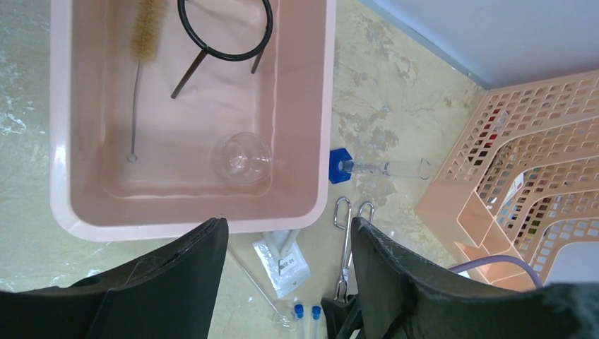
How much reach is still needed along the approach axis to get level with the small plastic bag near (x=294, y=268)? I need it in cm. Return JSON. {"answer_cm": 11.4}
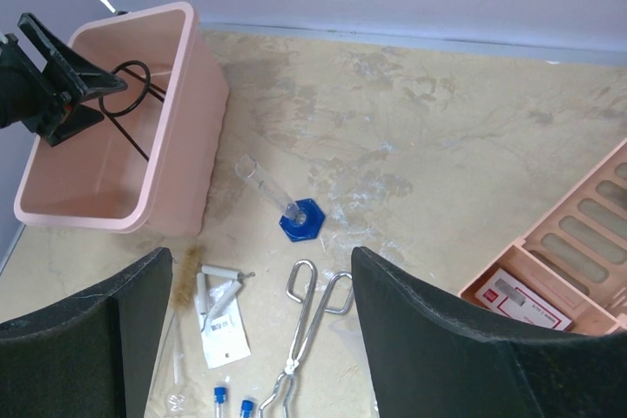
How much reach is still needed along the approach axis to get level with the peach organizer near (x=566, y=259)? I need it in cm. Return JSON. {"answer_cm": 10.6}
